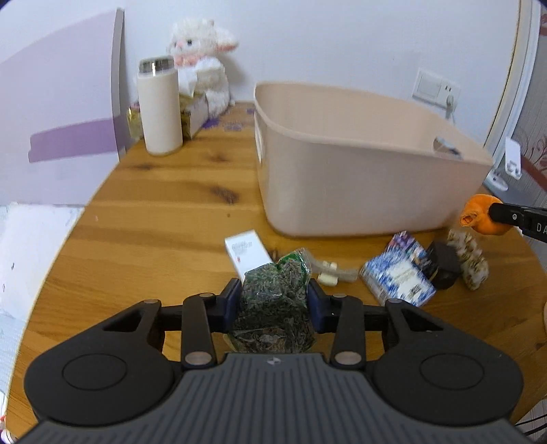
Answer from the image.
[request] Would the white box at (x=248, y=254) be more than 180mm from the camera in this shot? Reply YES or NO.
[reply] YES.
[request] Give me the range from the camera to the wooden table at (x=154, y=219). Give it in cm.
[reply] 26.7cm.
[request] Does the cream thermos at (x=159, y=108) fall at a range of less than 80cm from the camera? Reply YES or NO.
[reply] YES.
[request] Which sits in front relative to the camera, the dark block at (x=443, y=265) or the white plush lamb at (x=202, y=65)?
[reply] The dark block.
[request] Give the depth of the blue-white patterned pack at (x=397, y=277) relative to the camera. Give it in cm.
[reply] 20.8cm.
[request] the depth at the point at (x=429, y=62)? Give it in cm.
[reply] 50.4cm.
